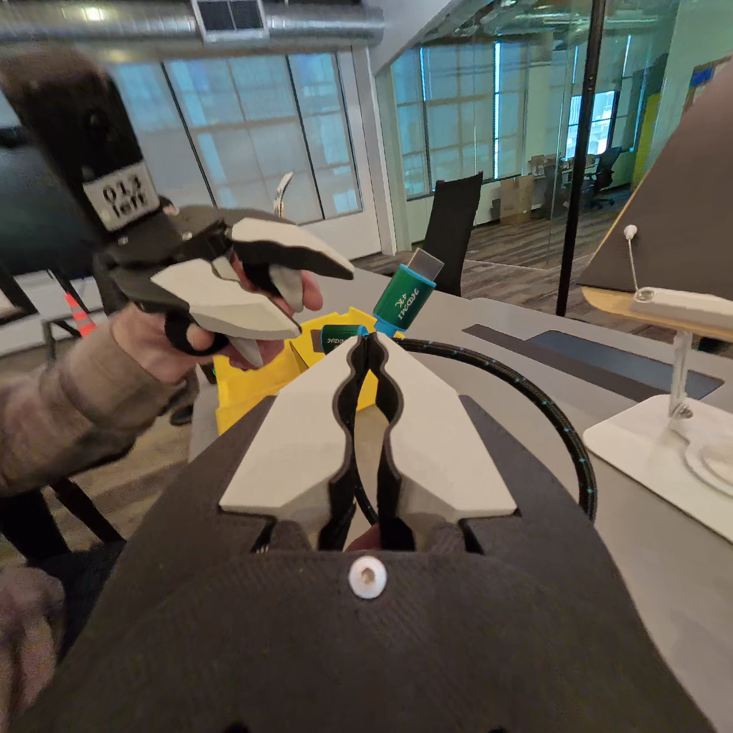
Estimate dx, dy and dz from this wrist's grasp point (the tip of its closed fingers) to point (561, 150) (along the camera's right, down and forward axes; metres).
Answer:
(2.380, -2.622, 3.603)

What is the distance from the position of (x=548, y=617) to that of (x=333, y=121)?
5.850 metres

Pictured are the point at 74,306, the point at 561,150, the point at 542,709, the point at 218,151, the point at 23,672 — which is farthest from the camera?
the point at 218,151

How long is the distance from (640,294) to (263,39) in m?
4.781

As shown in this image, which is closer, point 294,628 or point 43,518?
point 294,628

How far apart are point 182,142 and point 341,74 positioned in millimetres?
2392

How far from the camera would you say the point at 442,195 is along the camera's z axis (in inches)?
52.96

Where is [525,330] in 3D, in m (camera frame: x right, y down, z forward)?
(0.331, -0.076, 0.638)

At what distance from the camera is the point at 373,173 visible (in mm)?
4890

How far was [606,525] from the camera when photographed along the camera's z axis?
0.280 meters

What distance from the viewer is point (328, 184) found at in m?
4.849

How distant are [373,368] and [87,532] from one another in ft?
5.647

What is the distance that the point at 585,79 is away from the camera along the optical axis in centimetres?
132.1

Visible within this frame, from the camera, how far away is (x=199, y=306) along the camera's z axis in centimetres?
15.1

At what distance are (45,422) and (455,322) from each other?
2.284ft

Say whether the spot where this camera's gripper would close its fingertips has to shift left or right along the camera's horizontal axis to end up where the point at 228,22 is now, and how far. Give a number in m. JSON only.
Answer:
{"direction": "left", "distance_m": 1.393}

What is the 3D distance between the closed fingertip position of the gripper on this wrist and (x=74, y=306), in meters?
3.788

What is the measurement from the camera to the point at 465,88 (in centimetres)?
497.1

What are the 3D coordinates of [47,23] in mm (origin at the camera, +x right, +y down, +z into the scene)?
(-2787, -3001, 2687)

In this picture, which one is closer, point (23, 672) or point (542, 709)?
point (542, 709)

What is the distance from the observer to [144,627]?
0.145 feet

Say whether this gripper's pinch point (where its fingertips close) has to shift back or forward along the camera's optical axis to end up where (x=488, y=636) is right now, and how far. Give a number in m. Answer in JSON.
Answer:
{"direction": "back", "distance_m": 0.109}

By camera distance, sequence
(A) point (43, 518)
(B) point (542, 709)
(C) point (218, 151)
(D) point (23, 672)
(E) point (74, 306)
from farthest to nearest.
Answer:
(C) point (218, 151) > (E) point (74, 306) > (A) point (43, 518) > (D) point (23, 672) > (B) point (542, 709)

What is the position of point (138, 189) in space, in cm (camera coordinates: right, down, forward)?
(-14.3, -11.1, 19.3)

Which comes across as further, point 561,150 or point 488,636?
point 561,150

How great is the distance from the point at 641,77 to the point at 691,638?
21.737 feet

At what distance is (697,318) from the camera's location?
0.245 metres
